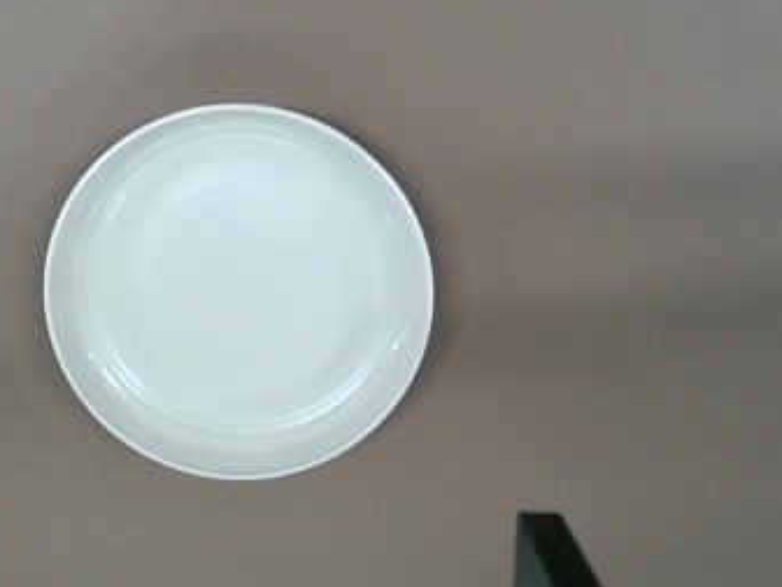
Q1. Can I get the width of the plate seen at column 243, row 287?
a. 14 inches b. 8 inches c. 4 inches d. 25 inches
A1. b

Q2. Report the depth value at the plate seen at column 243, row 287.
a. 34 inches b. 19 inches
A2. b

